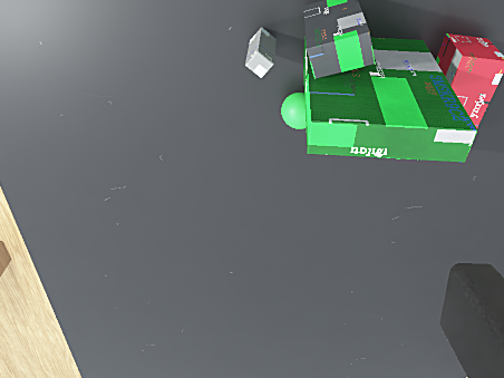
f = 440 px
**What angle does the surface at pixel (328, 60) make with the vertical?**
90°

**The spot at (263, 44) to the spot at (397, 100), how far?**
14.3 centimetres

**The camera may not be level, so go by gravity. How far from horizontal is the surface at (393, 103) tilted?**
90°

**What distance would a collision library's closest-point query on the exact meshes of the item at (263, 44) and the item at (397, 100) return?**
2.9 centimetres

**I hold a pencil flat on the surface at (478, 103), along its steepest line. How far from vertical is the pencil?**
90°

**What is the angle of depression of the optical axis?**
48°

